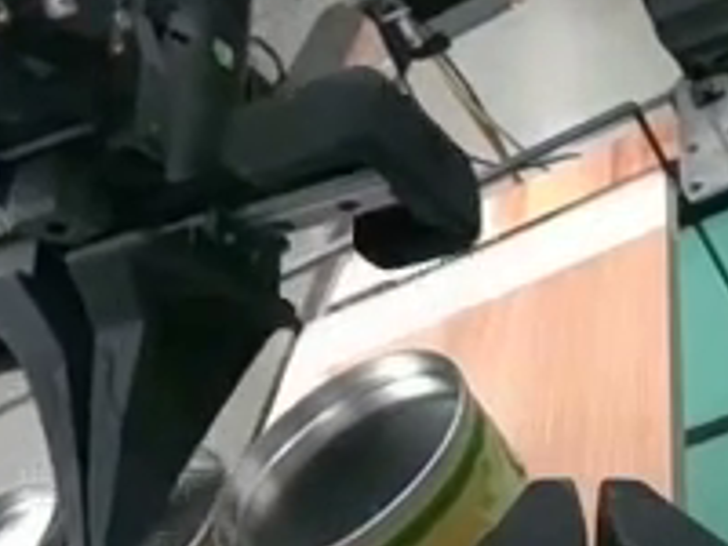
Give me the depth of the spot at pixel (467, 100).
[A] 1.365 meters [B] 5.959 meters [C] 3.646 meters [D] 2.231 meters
A
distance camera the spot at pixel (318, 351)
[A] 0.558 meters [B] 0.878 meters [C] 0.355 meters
A
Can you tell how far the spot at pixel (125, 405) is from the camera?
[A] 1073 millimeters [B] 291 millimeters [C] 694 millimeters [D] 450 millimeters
B
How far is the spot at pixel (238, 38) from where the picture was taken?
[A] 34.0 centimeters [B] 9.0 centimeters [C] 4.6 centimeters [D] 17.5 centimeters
A
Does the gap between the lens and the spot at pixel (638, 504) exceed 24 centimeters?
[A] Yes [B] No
B
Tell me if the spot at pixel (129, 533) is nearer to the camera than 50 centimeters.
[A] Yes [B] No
A
